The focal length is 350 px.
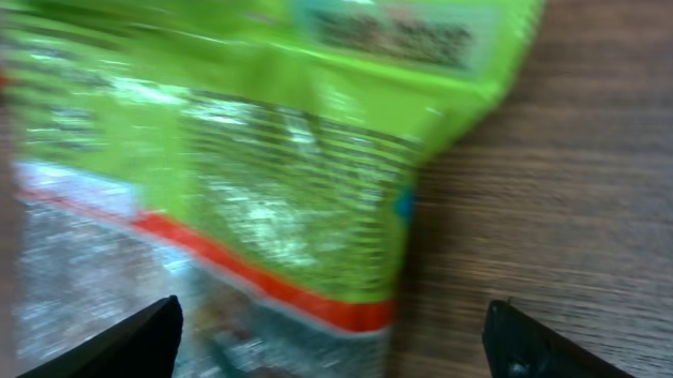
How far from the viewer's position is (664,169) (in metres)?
0.083

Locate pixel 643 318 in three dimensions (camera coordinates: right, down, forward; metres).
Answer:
(0.079, 0.033, 0.090)

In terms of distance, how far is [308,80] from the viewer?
8.6 centimetres

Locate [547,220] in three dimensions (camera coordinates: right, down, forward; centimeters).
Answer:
(5.6, 0.8, 9.2)

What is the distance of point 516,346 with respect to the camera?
7.9 centimetres

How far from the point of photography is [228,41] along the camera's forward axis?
0.296 feet

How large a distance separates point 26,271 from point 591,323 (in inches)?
8.45

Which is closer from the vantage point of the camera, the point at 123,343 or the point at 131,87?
the point at 123,343

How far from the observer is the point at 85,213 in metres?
0.106

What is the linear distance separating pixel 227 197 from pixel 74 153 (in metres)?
0.053

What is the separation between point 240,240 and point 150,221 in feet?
0.097

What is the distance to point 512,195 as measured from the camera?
0.093 metres

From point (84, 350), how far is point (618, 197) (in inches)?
4.84

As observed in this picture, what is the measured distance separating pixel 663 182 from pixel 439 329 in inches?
2.67

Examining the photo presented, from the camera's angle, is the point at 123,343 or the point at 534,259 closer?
the point at 123,343

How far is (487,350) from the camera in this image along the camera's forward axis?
94 mm

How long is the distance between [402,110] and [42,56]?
0.341 feet

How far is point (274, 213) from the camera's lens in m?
0.090

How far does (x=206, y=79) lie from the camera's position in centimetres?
8.9

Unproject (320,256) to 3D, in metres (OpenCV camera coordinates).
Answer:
(-0.004, 0.017, 0.088)
